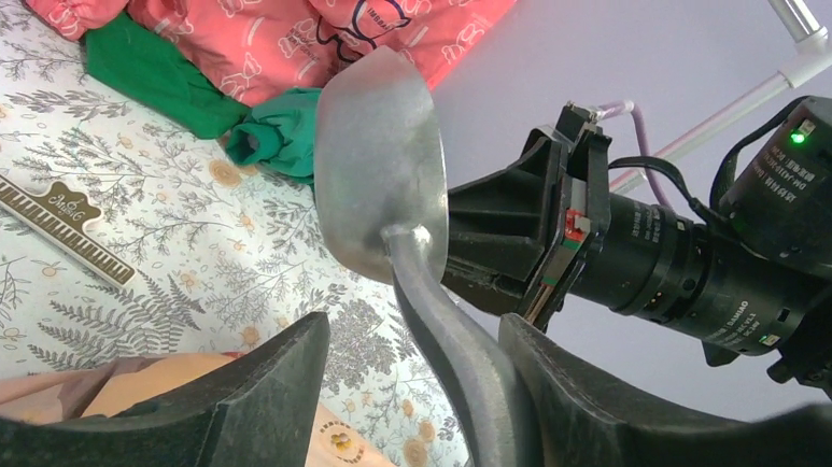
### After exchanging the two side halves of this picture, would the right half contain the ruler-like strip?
yes

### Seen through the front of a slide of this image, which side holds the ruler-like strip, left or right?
left

